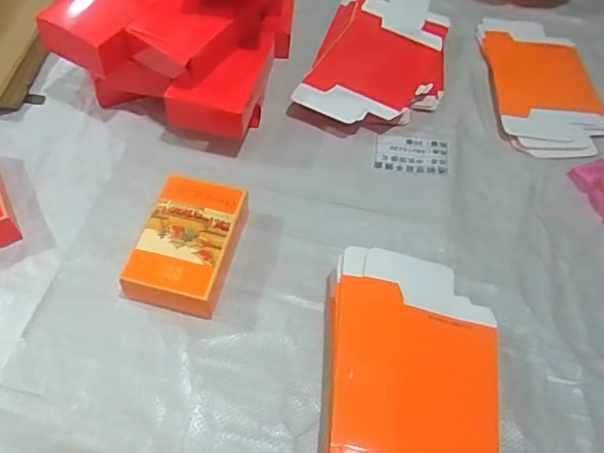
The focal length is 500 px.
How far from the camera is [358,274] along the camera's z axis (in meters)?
0.542

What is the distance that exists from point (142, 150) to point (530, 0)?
2.572 feet

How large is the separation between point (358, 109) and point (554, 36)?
41.9 centimetres

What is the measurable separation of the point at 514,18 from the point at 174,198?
0.730 meters

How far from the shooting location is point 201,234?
546mm

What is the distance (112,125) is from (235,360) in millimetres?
398

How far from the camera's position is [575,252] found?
2.157ft

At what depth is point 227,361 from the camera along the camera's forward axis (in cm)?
51.3

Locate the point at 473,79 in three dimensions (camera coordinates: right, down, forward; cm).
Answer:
(26.2, -22.5, 82.6)

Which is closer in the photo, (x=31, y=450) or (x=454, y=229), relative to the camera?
(x=31, y=450)

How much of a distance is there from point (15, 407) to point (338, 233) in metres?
0.410

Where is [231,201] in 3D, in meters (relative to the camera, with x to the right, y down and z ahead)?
(-0.086, -0.028, 0.581)

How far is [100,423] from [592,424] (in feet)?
1.650

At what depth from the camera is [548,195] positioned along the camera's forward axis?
2.280 ft

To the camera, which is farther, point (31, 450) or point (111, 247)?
point (111, 247)

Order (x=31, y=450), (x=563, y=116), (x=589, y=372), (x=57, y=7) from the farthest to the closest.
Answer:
1. (x=563, y=116)
2. (x=57, y=7)
3. (x=589, y=372)
4. (x=31, y=450)

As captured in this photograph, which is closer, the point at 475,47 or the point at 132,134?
the point at 132,134

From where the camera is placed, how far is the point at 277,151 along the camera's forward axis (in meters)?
0.702

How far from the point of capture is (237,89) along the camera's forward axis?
626 mm

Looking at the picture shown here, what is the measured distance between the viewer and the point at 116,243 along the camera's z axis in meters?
0.585

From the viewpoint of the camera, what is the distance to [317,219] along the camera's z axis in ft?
2.104

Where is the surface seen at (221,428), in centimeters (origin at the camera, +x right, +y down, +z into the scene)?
(-8.1, 20.1, 47.3)

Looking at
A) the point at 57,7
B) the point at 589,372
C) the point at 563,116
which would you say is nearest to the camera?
the point at 589,372
